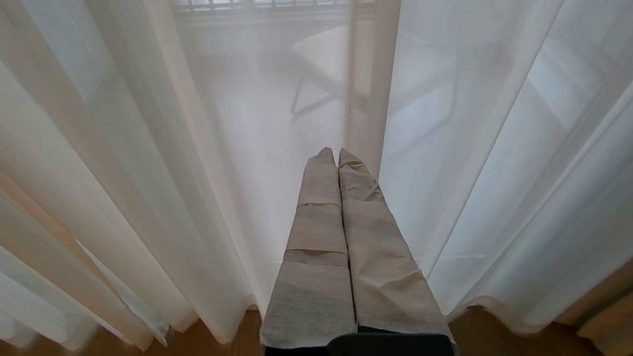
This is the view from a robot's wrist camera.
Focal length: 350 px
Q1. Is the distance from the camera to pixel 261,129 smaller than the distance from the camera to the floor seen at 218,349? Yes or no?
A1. Yes.

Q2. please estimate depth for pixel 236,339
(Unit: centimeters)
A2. It's 108.0 centimeters away.

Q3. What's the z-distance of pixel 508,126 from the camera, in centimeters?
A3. 58.3 centimeters.

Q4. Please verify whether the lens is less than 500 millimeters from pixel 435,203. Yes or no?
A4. No.

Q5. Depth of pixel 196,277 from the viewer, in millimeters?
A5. It's 856 millimeters away.

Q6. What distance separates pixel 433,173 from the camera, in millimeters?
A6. 634 millimeters, roughly.

